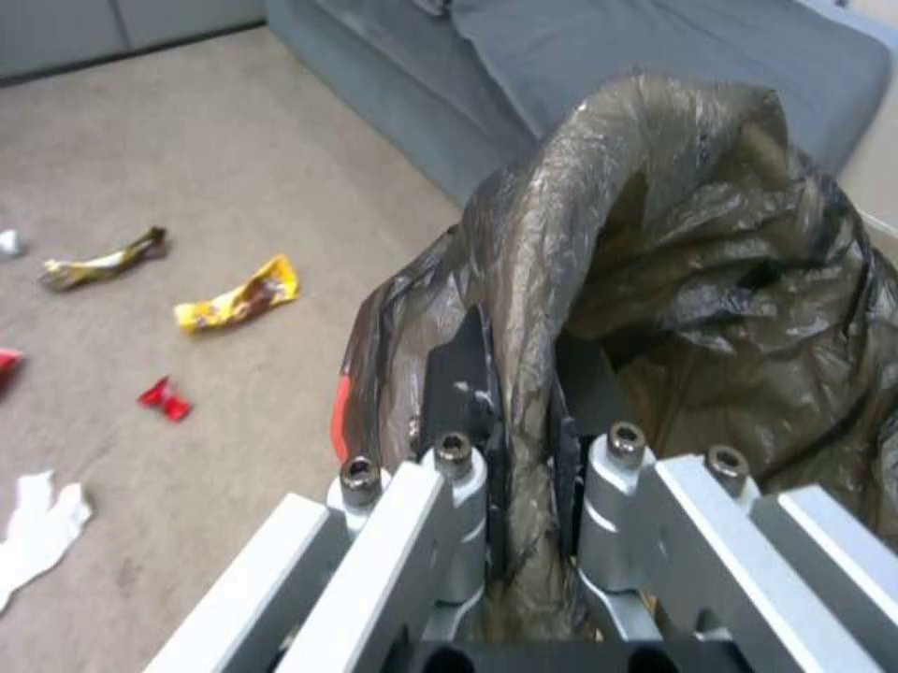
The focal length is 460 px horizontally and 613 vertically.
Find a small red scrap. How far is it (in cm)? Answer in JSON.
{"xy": [166, 396], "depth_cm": 66.6}
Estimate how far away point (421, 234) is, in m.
0.93
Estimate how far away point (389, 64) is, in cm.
101.3
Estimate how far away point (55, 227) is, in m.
0.88
